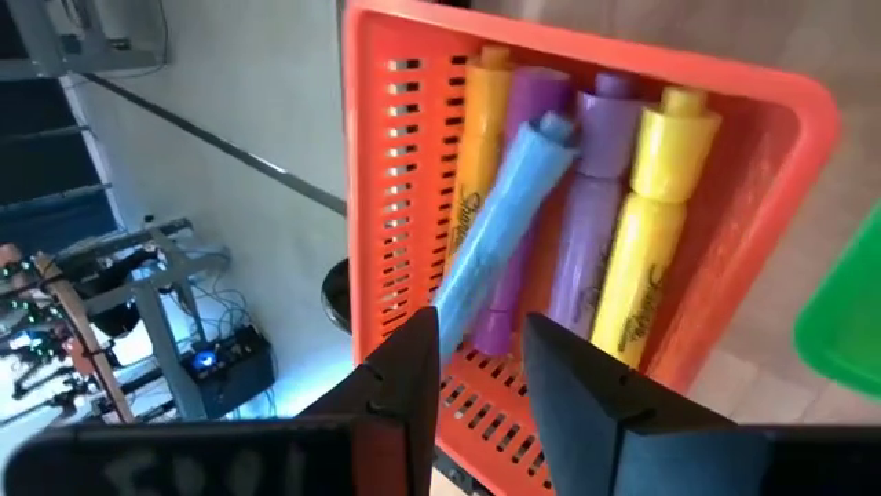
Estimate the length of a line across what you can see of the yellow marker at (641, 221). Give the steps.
Actual size ≈ 1.7 cm
Edge pixels: (621, 214), (679, 234)
Size in the image = sqrt((679 - 621)^2 + (234 - 214)^2) = 61 px
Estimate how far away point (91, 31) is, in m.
2.06
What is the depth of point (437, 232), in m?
0.18
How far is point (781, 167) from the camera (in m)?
0.07
